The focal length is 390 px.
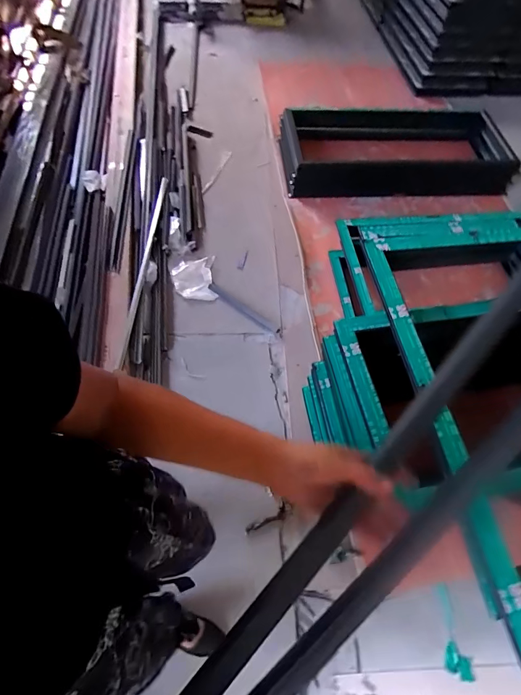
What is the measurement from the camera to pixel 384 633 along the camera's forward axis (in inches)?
49.76

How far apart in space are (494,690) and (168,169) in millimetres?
2725

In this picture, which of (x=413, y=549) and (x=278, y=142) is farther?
(x=278, y=142)

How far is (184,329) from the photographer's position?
1.749 meters

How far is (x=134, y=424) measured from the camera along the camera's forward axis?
1.345ft

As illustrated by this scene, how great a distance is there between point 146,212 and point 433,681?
228.1cm

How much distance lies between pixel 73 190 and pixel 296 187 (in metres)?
1.239

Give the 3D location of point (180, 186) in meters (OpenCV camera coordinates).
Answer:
(-0.467, -0.942, 2.284)

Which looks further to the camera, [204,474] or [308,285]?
[308,285]

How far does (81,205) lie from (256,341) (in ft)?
4.004

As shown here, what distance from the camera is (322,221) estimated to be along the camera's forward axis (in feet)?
7.102

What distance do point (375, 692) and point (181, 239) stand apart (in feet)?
6.282

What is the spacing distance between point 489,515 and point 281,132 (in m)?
2.414

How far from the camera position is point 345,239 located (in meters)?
1.768

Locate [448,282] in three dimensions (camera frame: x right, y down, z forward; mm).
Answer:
(989, -340, 2060)

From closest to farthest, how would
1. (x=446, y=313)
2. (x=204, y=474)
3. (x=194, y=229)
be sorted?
1. (x=446, y=313)
2. (x=204, y=474)
3. (x=194, y=229)

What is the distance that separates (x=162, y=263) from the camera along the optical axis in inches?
75.45

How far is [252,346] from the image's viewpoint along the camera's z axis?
5.733 feet

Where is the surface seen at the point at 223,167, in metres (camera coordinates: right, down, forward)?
(-0.240, -1.178, 2.562)

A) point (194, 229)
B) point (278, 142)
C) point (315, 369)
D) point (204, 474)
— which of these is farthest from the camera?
point (278, 142)

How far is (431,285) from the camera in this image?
2.122 m

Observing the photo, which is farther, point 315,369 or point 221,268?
point 221,268

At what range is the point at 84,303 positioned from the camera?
5.688 ft
